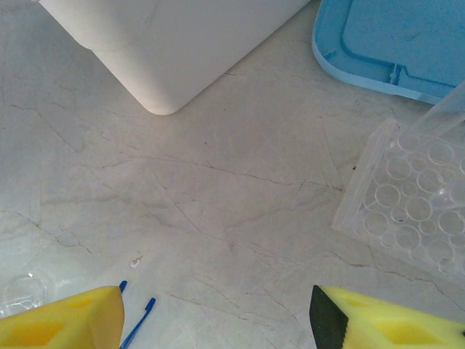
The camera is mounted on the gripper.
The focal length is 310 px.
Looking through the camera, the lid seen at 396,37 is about 23 cm away.
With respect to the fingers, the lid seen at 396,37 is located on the right.
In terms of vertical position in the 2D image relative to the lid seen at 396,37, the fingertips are further down.
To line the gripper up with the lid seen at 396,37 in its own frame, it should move 14 cm to the right and 7 cm up.
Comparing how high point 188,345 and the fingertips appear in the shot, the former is lower.
